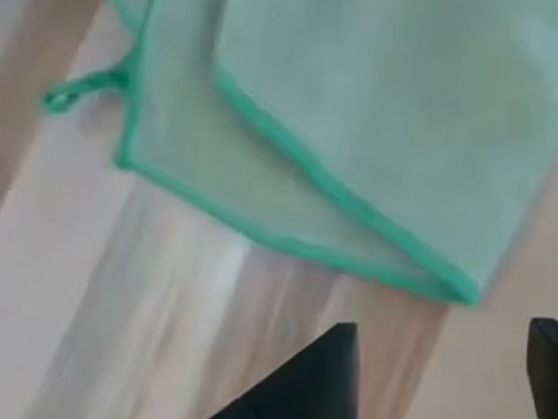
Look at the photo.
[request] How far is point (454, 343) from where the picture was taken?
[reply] 0.215 m
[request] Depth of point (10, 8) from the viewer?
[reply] 0.265 m
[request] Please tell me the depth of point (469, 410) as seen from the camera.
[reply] 0.210 m
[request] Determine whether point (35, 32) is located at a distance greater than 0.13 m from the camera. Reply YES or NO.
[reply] YES
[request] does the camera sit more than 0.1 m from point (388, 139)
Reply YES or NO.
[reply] YES
